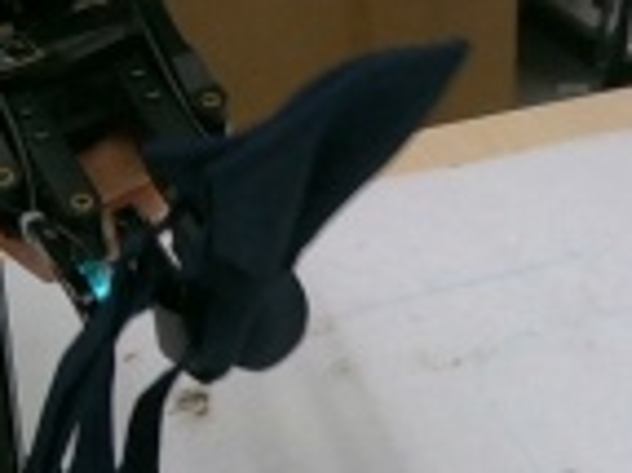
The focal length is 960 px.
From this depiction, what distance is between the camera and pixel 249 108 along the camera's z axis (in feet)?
6.92

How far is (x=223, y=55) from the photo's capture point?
204.0 centimetres

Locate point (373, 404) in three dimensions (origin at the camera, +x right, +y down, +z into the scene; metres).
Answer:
(0.026, 0.078, 0.441)

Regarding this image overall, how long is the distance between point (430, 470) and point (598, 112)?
414 millimetres

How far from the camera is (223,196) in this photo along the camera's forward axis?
14.4 centimetres

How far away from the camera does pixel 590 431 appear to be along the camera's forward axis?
1.355 ft

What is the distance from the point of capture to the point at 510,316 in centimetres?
49.0

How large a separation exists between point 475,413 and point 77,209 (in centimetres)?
24.7

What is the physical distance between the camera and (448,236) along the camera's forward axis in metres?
0.56

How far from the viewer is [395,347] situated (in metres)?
0.48

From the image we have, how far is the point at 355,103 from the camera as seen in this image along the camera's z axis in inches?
5.61

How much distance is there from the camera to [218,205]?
0.15 metres

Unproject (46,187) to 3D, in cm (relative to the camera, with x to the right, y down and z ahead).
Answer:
(-6.8, -1.2, 24.4)

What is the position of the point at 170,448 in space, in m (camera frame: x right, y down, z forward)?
(-0.065, 0.095, 0.426)

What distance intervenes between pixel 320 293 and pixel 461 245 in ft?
0.30
